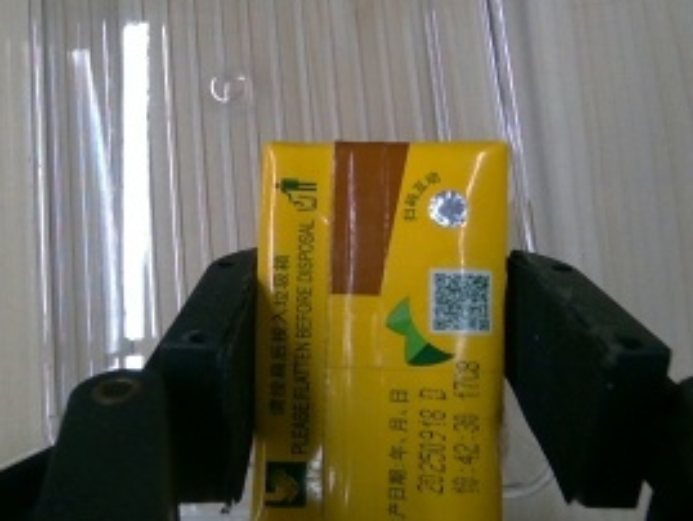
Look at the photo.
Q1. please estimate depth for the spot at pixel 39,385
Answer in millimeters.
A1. Around 197 mm.

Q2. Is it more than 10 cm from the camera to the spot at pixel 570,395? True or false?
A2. false

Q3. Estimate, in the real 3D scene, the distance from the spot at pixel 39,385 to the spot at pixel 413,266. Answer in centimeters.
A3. Just about 17.8 cm.

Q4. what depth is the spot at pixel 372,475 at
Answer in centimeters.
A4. I'd estimate 7.0 cm.

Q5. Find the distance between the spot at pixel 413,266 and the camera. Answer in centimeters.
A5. That's 7.2 cm.

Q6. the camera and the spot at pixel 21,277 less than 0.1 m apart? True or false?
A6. false

